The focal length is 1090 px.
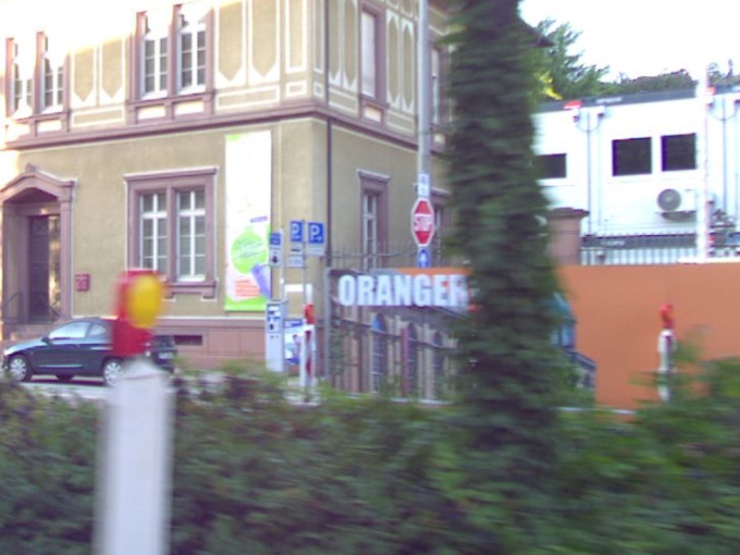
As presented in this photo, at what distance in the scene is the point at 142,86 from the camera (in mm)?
26766

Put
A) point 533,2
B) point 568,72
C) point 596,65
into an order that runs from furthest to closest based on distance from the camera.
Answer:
1. point 568,72
2. point 596,65
3. point 533,2

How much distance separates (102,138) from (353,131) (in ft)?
20.3

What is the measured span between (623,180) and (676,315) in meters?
9.87

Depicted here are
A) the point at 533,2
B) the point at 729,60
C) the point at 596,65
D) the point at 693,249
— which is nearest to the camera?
the point at 533,2

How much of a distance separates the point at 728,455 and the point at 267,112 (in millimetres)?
20332

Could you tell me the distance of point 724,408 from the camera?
559cm

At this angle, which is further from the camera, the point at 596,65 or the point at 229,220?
the point at 596,65

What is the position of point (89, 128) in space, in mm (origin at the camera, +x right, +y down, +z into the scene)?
(-7156, -3721, 27139)

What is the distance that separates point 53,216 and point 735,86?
146ft

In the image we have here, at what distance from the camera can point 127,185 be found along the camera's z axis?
86.9ft

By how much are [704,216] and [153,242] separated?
12.0m

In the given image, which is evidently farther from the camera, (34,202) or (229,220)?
(34,202)

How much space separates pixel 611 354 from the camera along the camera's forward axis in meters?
14.5

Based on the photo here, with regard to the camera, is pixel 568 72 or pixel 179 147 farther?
pixel 568 72

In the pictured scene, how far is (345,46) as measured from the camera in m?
26.4

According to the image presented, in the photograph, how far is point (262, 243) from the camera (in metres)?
24.9

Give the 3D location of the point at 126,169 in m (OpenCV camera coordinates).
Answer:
(-6.02, -2.65, 26.57)

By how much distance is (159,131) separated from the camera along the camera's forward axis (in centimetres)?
2606

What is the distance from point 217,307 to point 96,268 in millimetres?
3734

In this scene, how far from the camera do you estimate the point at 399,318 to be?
15474 millimetres

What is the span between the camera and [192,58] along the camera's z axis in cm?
2616

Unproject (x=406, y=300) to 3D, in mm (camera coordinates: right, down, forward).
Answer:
(432, 316, 15436)
